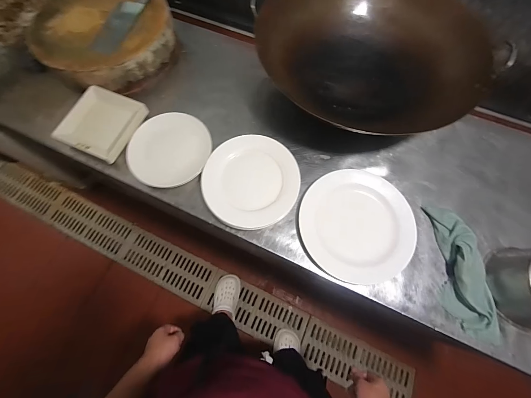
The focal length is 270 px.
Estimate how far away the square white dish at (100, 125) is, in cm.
77.6
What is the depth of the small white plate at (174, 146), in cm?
74.3
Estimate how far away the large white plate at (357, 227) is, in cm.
67.1
